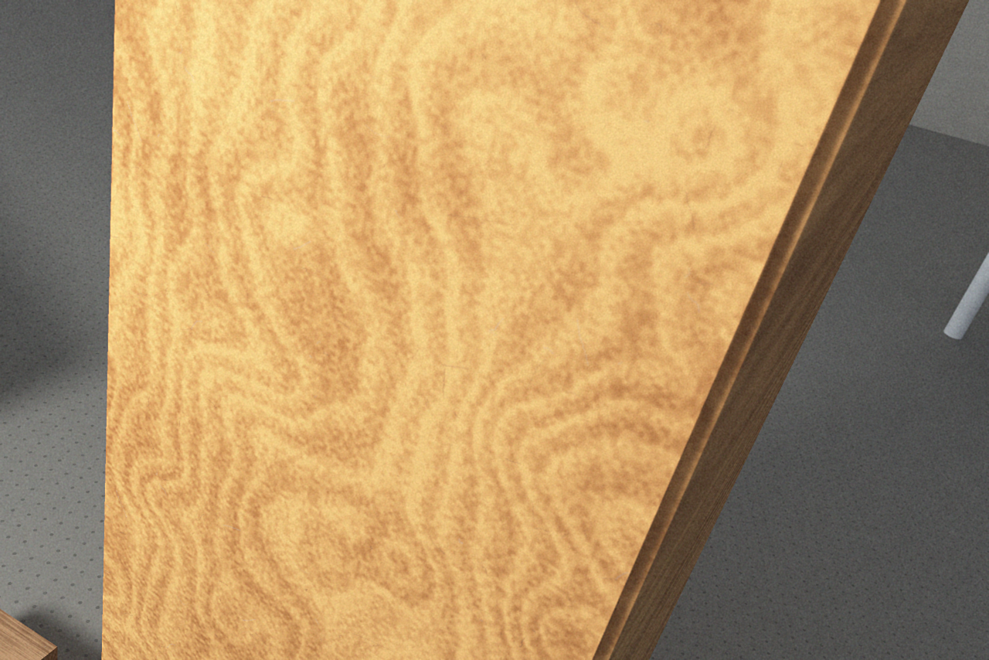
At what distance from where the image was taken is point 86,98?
1.349 metres

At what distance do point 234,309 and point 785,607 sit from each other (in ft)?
2.072

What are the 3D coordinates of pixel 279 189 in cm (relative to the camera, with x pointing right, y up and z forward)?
(-5.5, 3.6, 22.2)

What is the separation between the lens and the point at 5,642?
0.487m

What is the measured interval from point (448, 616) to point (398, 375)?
0.073 m

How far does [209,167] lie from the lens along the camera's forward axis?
23.2 centimetres

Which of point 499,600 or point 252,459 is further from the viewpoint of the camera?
point 252,459

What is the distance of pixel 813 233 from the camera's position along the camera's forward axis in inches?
7.49

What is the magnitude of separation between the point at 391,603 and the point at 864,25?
7.67 inches

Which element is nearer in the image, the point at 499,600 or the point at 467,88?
the point at 467,88

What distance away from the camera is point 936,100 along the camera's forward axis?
2868 millimetres

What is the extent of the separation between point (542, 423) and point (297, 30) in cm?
10.9

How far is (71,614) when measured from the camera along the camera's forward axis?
565 millimetres

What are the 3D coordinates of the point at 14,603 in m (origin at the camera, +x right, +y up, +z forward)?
(-0.313, -0.178, 0.562)

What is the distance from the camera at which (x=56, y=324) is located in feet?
2.723

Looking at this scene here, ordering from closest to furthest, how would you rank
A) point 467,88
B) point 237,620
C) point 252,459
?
point 467,88, point 252,459, point 237,620

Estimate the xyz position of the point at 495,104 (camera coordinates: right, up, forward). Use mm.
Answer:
(0, 48, 184)

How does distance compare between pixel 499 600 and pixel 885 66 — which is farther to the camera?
pixel 499 600

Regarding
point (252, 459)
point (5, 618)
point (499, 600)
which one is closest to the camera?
point (499, 600)

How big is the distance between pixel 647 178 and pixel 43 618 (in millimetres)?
547

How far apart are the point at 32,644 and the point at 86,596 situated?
0.091 meters

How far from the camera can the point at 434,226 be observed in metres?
0.202

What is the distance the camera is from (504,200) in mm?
190
